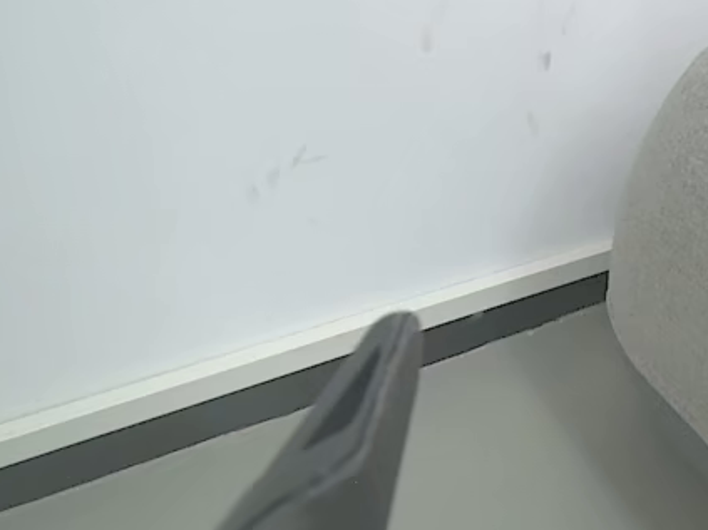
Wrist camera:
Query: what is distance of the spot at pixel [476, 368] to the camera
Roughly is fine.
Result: Roughly 67 centimetres.
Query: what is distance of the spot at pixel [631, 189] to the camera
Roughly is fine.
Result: Roughly 48 centimetres.
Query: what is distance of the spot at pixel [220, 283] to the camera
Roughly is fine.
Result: Roughly 57 centimetres.
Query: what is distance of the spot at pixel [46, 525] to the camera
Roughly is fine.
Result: Roughly 59 centimetres.
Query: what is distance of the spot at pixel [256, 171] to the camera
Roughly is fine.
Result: Roughly 54 centimetres.
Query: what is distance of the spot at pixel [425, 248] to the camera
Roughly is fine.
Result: Roughly 62 centimetres.
